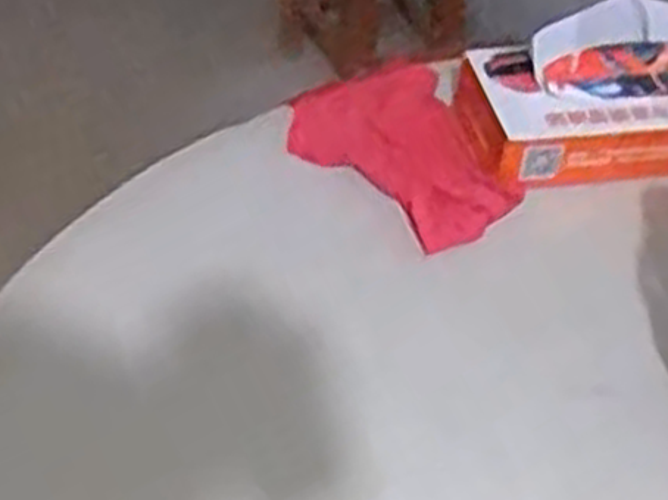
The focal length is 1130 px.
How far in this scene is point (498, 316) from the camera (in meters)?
0.744

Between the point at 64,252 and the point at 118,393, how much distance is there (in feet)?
0.395

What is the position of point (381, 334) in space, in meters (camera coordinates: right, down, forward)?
(0.031, 0.055, 0.730)

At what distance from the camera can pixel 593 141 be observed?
2.679 ft

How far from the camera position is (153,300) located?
74.4 cm

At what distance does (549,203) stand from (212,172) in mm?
243

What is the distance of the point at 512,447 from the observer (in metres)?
0.673

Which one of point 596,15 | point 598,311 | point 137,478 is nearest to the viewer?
point 137,478

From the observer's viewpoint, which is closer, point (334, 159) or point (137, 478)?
point (137, 478)

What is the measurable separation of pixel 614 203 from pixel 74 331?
395mm

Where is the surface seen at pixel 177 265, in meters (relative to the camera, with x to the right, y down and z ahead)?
(-0.104, 0.011, 0.762)

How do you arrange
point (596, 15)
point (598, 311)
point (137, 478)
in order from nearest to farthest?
point (137, 478) → point (598, 311) → point (596, 15)

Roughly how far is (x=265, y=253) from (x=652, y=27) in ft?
1.100

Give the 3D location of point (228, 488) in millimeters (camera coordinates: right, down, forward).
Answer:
(-62, 141, 664)

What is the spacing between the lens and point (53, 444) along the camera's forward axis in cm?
67.9

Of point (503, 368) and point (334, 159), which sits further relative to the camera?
point (334, 159)

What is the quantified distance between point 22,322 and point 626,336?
0.389 metres

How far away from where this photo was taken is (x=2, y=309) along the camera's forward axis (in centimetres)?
73.0

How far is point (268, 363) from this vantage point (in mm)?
716

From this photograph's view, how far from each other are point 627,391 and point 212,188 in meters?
0.319

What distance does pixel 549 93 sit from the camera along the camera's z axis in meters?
0.826

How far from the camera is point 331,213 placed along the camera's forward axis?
0.792 meters

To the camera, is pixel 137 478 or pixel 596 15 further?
pixel 596 15
